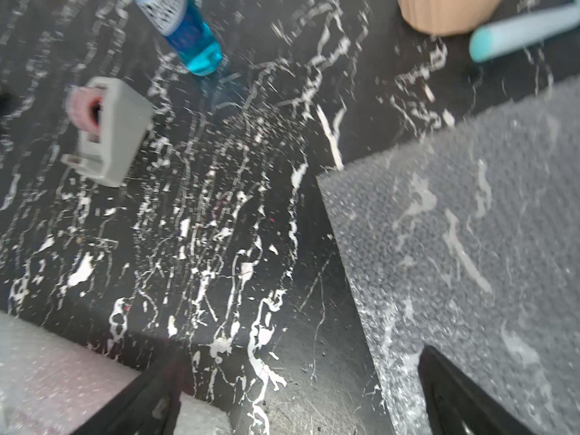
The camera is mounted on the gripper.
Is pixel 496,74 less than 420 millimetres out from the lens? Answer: yep
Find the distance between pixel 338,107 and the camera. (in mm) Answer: approximately 275 millimetres
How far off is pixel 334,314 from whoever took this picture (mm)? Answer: approximately 227 millimetres
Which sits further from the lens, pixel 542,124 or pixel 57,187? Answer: pixel 57,187
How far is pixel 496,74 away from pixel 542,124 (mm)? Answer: approximately 65 millimetres
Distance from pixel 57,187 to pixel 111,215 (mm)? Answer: approximately 111 millimetres
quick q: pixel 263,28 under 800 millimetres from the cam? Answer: yep
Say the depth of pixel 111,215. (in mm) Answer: approximately 324 millimetres
